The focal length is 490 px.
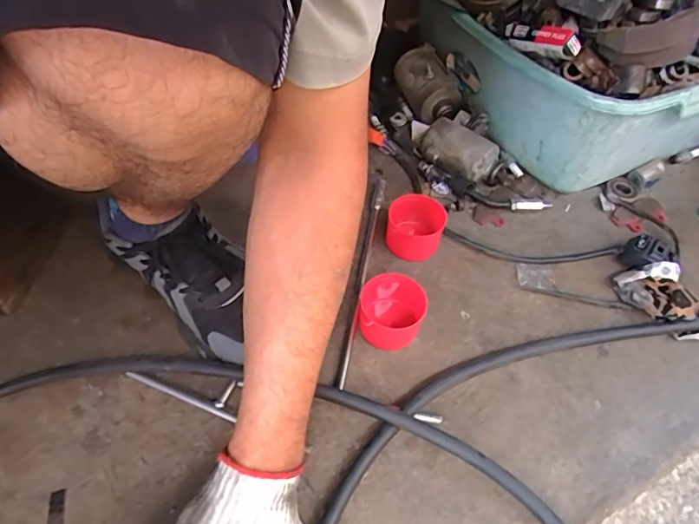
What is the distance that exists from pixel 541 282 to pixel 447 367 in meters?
0.16

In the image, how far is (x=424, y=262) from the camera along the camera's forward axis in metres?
0.58

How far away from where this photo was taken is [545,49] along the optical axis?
54.9 centimetres

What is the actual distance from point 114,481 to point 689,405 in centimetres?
55.0

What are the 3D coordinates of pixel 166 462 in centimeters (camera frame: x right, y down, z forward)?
(-16.3, 17.9, 43.3)

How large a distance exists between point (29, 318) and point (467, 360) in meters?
0.47

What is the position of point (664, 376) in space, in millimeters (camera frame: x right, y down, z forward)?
(327, 119, 503)

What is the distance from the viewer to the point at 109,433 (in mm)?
447

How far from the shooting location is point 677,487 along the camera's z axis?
17.59 inches

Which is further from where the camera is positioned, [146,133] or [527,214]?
[527,214]

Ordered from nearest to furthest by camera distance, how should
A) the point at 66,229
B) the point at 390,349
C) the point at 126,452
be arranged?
the point at 126,452, the point at 390,349, the point at 66,229

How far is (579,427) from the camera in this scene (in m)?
0.46

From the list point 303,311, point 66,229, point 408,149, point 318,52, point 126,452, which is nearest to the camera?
point 318,52

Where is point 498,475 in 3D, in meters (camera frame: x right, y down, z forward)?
(0.127, 0.182, 0.413)

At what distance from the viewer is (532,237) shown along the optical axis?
0.62 metres

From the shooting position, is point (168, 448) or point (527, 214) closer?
point (168, 448)

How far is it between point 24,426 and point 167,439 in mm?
136

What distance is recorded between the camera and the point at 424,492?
426 mm

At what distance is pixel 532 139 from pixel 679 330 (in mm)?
282

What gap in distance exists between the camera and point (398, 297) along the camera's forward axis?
0.53 m

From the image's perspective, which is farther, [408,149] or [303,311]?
[408,149]

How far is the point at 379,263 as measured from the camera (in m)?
0.58

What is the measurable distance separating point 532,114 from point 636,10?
146mm
